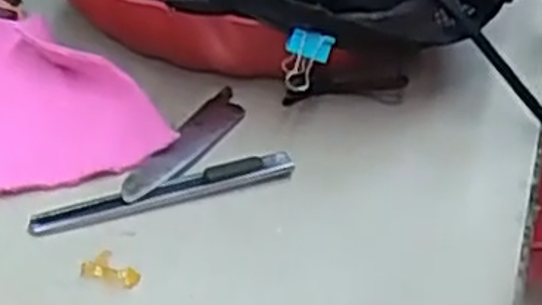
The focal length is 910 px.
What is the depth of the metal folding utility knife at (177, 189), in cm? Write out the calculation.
Edges: (27, 226), (292, 160)
Physical size parallel to the image plane ≈ 12.3 cm
Size in pixels = √((292 − 27)² + (226 − 160)²) = 273 px
Distance = focal length × physical size / size in pixels = 910 × 12.3 / 273 = 41.0 cm
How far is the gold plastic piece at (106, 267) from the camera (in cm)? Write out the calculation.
Edges: (82, 263), (140, 280)
Physical size parallel to the image plane ≈ 2.5 cm
Size in pixels = √((140 − 82)² + (280 − 263)²) = 60 px
Distance = focal length × physical size / size in pixels = 910 × 2.5 / 60 = 37.9 cm
